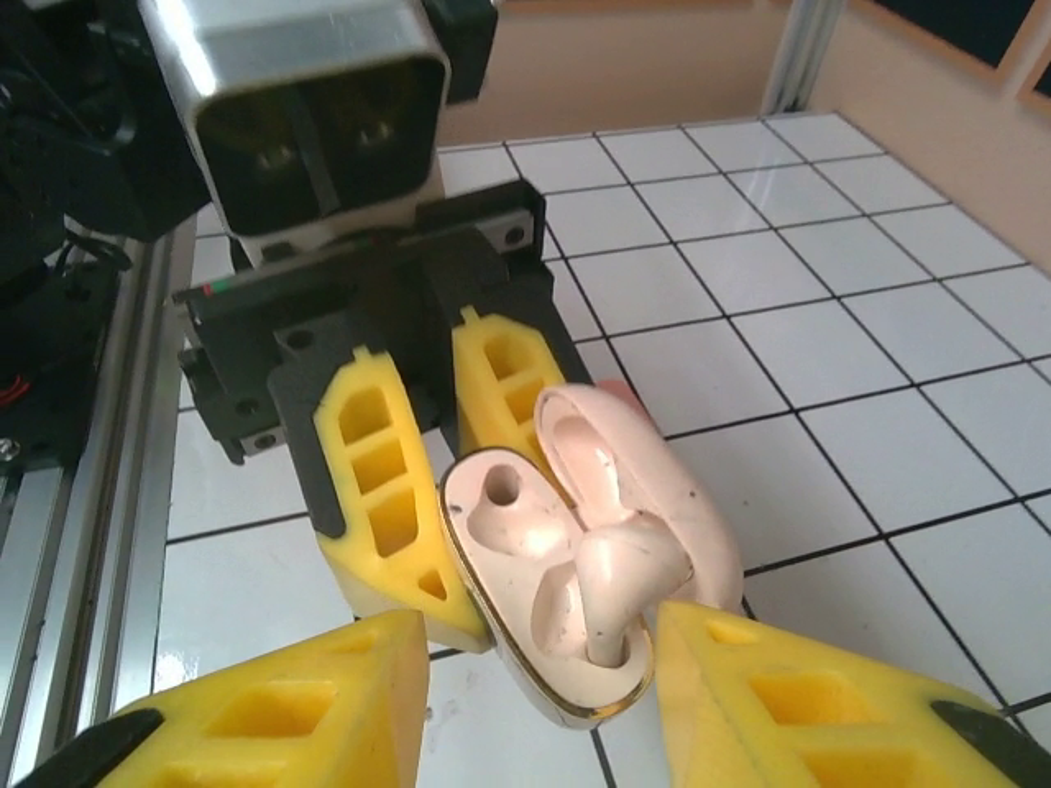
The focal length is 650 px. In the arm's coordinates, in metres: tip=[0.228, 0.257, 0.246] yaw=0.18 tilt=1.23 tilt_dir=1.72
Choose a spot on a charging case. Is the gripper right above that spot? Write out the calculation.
Charging case: pixel (509, 542)
Spot straight below the gripper: (530, 687)
Error right in the image ≈ -0.004 m
Error up in the image ≈ 0.025 m
Image right, in the arm's axes = (cos(yaw), sin(yaw)) = (cos(0.18), sin(0.18)) = (0.984, 0.179)
Image up, in the arm's axes = (-sin(yaw), cos(yaw)) = (-0.179, 0.984)
Move = error right · image right + error up · image up = -0.004 · (0.984, 0.179) + 0.025 · (-0.179, 0.984) = (-0.008, 0.024) m
Target = tip + move = (0.228, 0.257) + (-0.008, 0.024) = (0.220, 0.281) m
Length of the move = √((-0.008)² + 0.024²) = 0.025 m
Lined up (within 0.02 m)? 0.025 ≥ 0.02, so no
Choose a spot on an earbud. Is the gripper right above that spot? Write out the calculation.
Earbud: pixel (621, 575)
Spot straight below the gripper: (530, 687)
Error right in the image ≈ 0.013 m
Error up in the image ≈ 0.010 m
Image right, in the arm's axes = (cos(yaw), sin(yaw)) = (cos(0.18), sin(0.18)) = (0.984, 0.179)
Image up, in the arm's axes = (-sin(yaw), cos(yaw)) = (-0.179, 0.984)
Move = error right · image right + error up · image up = 0.013 · (0.984, 0.179) + 0.010 · (-0.179, 0.984) = (0.011, 0.012) m
Target = tip + move = (0.228, 0.257) + (0.011, 0.012) = (0.239, 0.269) m
Length of the move = √(0.011² + 0.012²) = 0.016 m
Lined up (within 0.02 m)? 0.016 < 0.02, so yes
